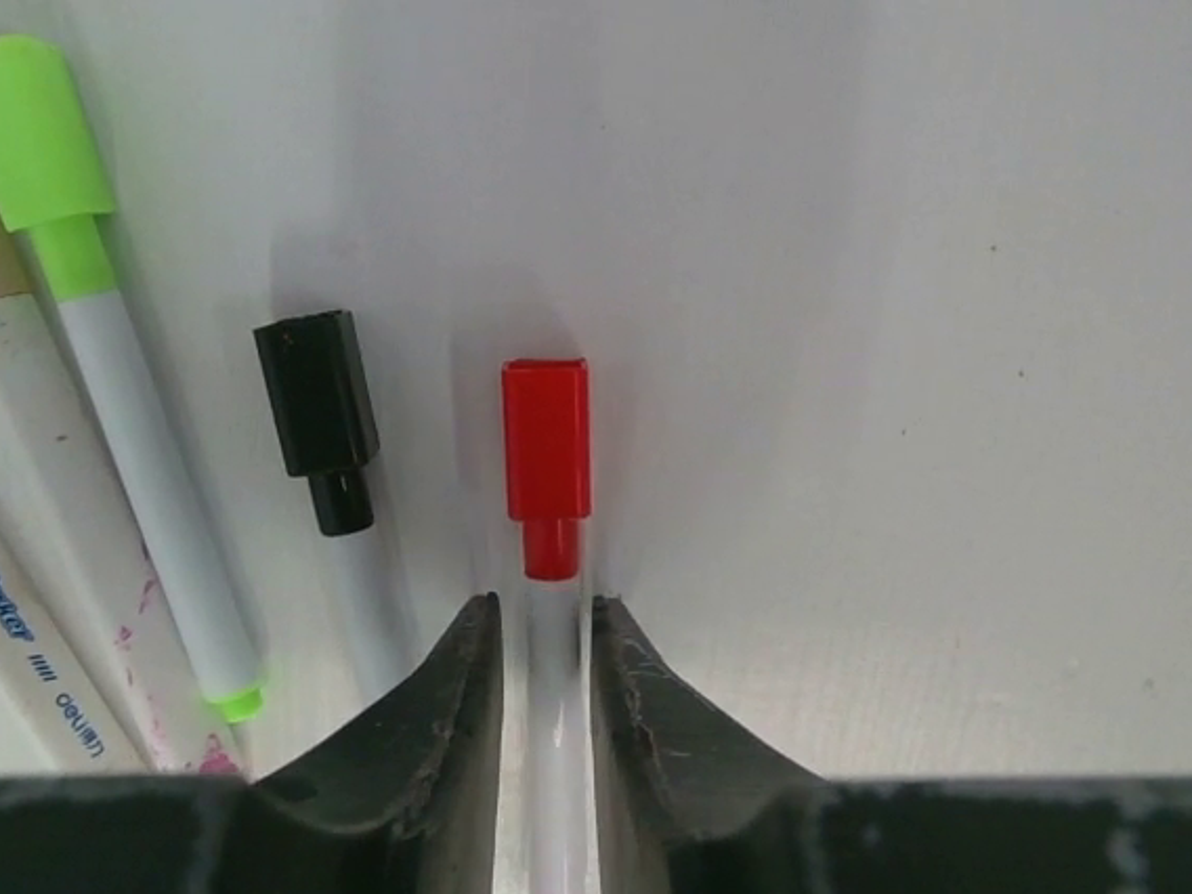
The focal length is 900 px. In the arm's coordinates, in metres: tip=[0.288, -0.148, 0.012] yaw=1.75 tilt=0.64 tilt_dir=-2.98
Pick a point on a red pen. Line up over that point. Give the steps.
Red pen: pixel (557, 725)
Going straight down, the gripper lands at: (547, 610)
Gap right in the picture ≈ 0.001 m
Gap up in the picture ≈ -0.022 m
Picture right, in the arm's axes = (cos(yaw), sin(yaw)) = (cos(1.75), sin(1.75)) = (-0.178, 0.984)
Picture up, in the arm's axes = (-sin(yaw), cos(yaw)) = (-0.984, -0.178)
Move = gap right · picture right + gap up · picture up = 0.001 · (-0.178, 0.984) + (-0.022) · (-0.984, -0.178) = (0.021, 0.005) m
New position = tip + move = (0.288, -0.148) + (0.021, 0.005) = (0.309, -0.143) m
Length of the move = √(0.021² + 0.005²) = 0.022 m
Lined up to begin with (within 0.02 m)? 0.022 ≥ 0.02, so no
